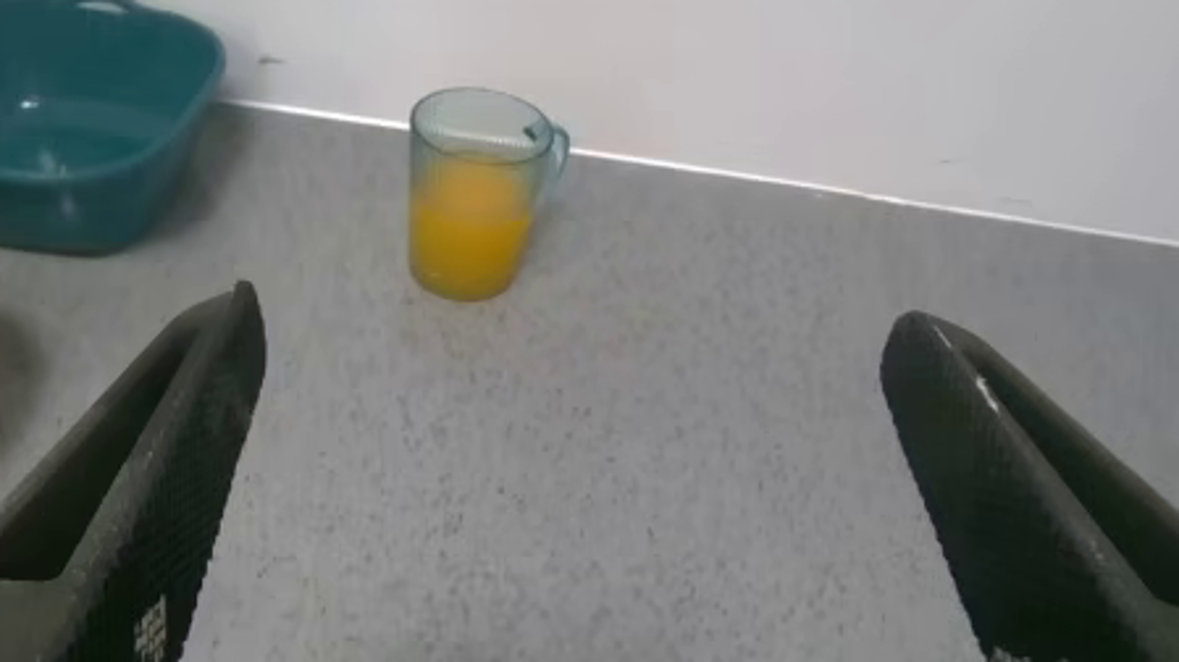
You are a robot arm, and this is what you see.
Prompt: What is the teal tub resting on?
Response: The grey speckled surface

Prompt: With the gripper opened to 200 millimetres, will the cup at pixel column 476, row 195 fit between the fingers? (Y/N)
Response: Y

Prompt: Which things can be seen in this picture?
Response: A mug with orange-yellow contents, a teal tub, gripper fingers, a grey surface, a white wall

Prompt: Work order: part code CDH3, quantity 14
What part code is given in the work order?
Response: CDH3

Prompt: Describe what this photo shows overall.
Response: A two-fingered dark gripper is open over a speckled grey surface that meets a white wall. Near the wall stands a clear, bluish mug partly filled with something orange-yellow, and a teal plastic tub is at the upper left.

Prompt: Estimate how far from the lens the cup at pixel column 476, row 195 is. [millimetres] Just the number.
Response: 486

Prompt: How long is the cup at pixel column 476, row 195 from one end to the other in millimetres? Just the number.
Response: 128

